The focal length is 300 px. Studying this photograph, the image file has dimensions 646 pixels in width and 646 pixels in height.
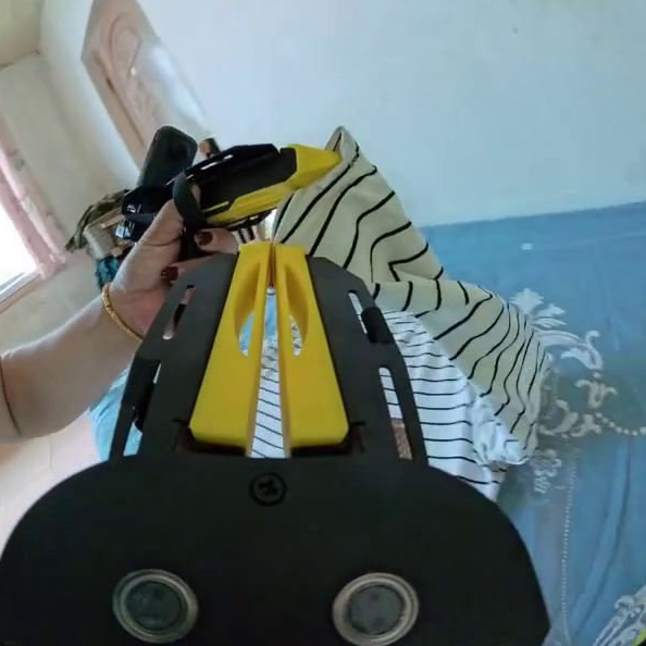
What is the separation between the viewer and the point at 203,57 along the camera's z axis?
3.113 ft

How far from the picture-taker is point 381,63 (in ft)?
2.297

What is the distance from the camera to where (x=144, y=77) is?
133.3 centimetres

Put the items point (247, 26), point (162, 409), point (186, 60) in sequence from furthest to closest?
point (186, 60) → point (247, 26) → point (162, 409)

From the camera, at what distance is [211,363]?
7.4 centimetres

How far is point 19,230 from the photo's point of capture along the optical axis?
208.3cm

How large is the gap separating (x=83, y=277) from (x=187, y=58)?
116.08 inches

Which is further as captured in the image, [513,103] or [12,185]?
[12,185]

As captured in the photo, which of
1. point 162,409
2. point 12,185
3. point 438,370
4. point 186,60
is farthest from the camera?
point 12,185

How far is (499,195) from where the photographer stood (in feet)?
2.662

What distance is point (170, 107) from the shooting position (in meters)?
1.419

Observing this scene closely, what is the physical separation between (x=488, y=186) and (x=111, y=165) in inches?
127.87

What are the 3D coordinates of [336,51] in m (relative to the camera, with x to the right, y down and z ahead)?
(0.084, -0.857, 0.729)

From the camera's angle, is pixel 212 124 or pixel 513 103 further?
pixel 212 124

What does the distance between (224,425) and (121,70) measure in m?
2.682

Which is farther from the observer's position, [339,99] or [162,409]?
[339,99]

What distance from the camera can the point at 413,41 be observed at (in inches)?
23.90

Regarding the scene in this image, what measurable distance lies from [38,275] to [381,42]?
382.2 cm

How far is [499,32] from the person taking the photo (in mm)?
479

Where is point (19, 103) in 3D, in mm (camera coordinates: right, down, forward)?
(-3423, -2319, 1642)

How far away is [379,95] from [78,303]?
3.712m

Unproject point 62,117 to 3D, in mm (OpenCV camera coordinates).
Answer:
(-3036, -2287, 2117)

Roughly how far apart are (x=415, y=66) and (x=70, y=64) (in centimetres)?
318.7
